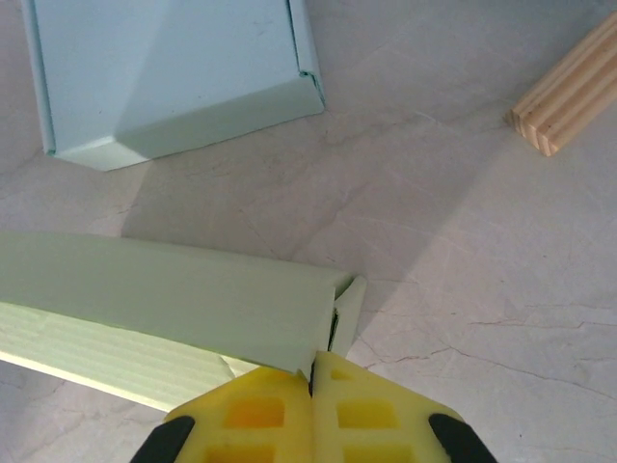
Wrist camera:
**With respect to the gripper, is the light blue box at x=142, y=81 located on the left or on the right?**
My answer: left.

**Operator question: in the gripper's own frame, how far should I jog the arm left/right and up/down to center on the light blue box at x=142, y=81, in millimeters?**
The alignment correction needed for the light blue box at x=142, y=81 in the tool frame is 85 mm left and 57 mm up.

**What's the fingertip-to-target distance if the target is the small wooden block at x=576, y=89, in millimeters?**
The fingertips are 176 mm from the small wooden block at x=576, y=89.

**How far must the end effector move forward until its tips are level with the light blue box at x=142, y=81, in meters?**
0.139 m forward.

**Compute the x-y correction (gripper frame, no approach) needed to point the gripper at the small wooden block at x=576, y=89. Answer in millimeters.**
The alignment correction needed for the small wooden block at x=576, y=89 in the tool frame is 122 mm right and 56 mm up.

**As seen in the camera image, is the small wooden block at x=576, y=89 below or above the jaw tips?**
In the camera image, the small wooden block at x=576, y=89 is above the jaw tips.

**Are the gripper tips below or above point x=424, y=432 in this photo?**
In the photo, the gripper tips are above point x=424, y=432.

